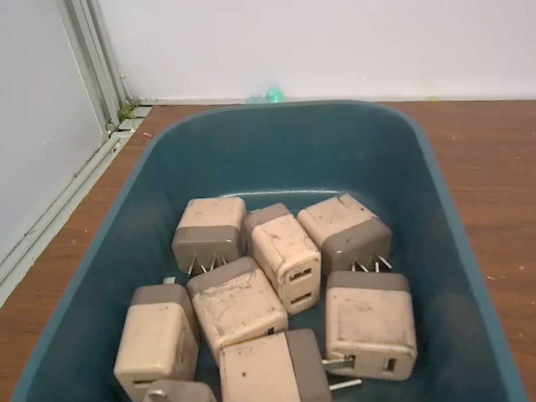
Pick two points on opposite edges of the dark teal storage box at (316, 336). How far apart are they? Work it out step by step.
True size ≈ 16.2 cm
Edge pixels: (42, 336), (503, 336)
Size in pixels = 503 - 42 = 461 px
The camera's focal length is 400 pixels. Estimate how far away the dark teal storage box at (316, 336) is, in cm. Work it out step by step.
Depth = focal length × true size / size in pixels = 400 × 16.2 / 461 = 14.1 cm
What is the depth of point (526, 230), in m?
0.257
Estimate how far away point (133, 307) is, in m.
0.188
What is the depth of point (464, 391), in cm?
14.7
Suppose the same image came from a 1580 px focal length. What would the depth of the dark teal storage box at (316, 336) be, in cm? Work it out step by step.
Depth = focal length × true size / size in pixels = 1580 × 16.2 / 461 = 55.5 cm
